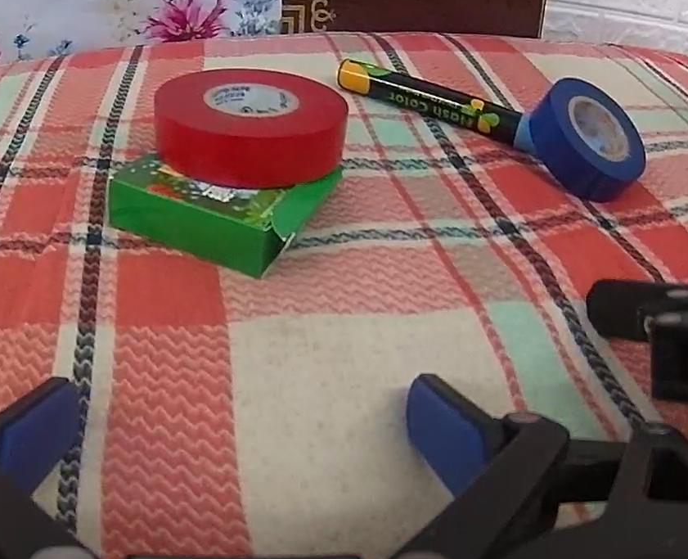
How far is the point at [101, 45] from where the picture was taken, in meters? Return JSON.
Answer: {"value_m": 0.369}
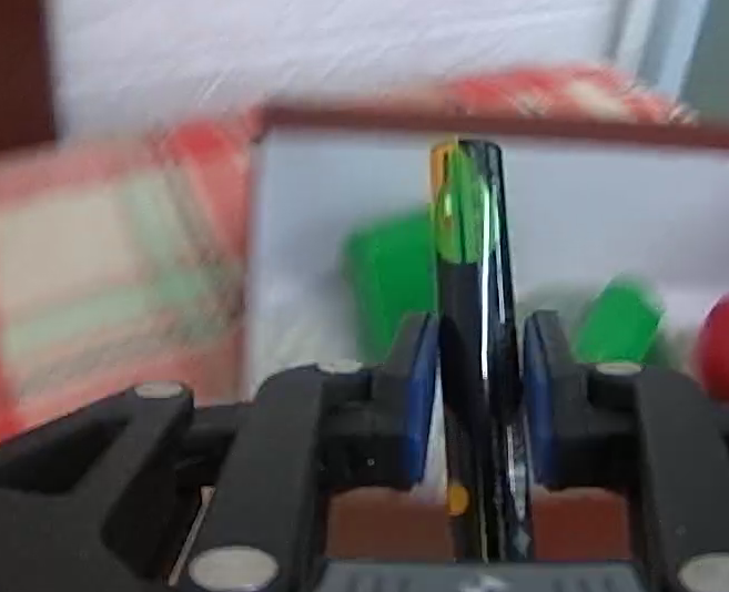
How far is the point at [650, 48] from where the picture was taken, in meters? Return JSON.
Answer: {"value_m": 0.710}
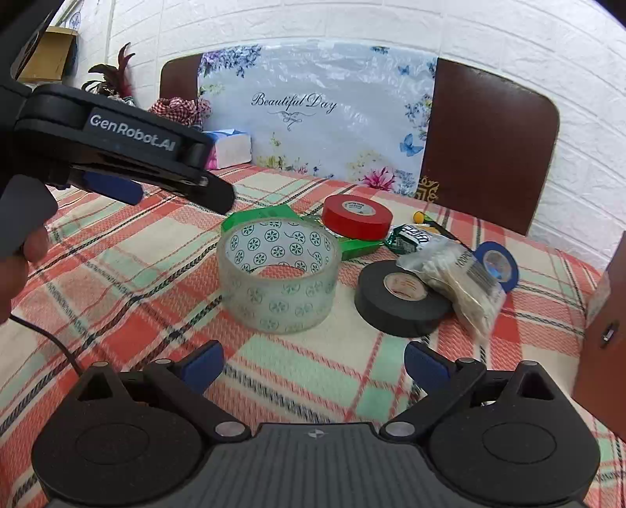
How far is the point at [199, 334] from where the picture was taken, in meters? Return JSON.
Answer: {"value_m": 0.181}
